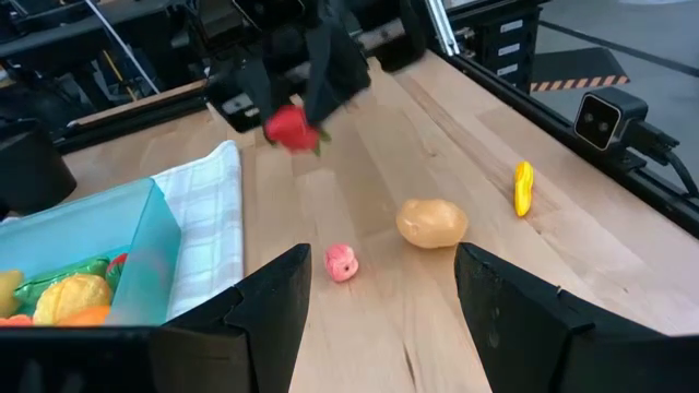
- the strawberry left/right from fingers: left: 5.1 cm
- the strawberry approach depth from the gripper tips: 13.8 cm
